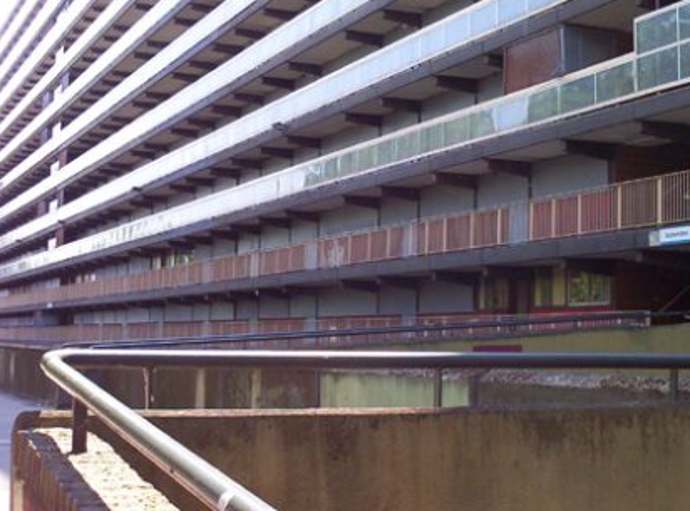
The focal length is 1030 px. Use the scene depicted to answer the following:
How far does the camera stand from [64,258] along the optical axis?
2541 inches

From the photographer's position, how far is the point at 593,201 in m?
23.1

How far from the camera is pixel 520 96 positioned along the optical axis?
25458mm

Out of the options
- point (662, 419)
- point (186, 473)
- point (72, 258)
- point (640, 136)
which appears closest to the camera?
point (186, 473)

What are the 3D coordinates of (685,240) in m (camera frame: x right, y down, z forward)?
(6.75, -0.30, 20.23)

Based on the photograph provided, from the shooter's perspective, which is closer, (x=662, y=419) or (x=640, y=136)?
(x=662, y=419)

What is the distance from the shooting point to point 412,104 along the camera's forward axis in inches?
1277

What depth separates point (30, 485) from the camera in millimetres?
5290

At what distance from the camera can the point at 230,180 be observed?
151 feet

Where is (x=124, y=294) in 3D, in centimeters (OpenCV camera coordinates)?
(-1093, 191, 5158)

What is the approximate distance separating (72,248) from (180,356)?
5990cm

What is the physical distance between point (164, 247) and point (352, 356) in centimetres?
4739

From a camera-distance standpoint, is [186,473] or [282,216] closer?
[186,473]

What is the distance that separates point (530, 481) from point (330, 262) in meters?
27.4

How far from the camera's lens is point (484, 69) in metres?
29.0

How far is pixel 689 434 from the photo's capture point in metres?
6.74

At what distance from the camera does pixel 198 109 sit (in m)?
45.6

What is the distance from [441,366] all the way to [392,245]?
79.8 feet

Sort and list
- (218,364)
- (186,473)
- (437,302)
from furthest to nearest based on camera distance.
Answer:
(437,302)
(218,364)
(186,473)

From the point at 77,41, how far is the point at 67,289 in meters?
17.2

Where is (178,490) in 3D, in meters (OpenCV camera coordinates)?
(-0.78, 1.09, 4.85)

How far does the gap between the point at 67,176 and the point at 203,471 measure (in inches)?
2597

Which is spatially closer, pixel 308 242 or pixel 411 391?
pixel 411 391
